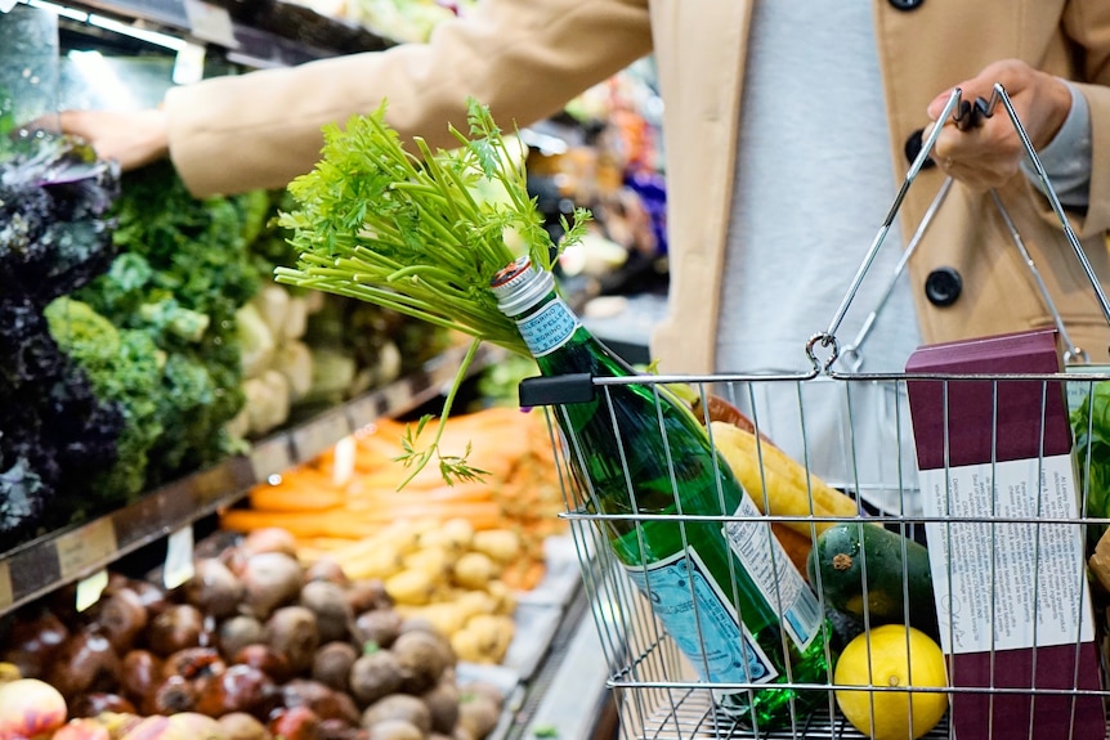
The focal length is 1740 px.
true width of the green glass bottle located at column 680, row 551:
3.1 inches.
the green glass bottle located at column 680, row 551 overall length:
11.8 inches.
the zucchini located at column 881, row 575 grip opening:
2.1 inches.
width of the banana located at column 779, row 480:
1.4 inches.
the green glass bottle located at column 680, row 551 camera distance:
38.1 inches.
